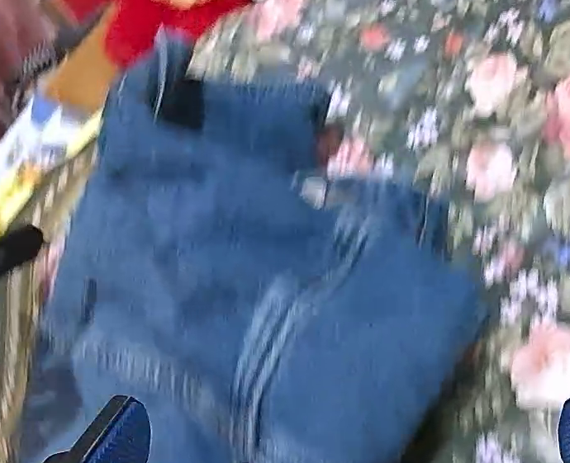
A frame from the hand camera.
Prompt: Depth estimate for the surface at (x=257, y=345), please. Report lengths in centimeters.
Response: Approximately 17.3 cm.

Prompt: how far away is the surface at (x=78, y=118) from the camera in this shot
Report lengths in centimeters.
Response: About 72.8 cm.

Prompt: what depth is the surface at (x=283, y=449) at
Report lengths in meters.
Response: It's roughly 0.152 m from the lens.

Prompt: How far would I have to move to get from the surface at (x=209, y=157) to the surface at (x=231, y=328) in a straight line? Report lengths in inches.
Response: approx 3.2 in

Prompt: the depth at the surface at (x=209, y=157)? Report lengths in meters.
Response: Estimated at 0.232 m.

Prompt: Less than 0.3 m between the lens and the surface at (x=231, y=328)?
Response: yes

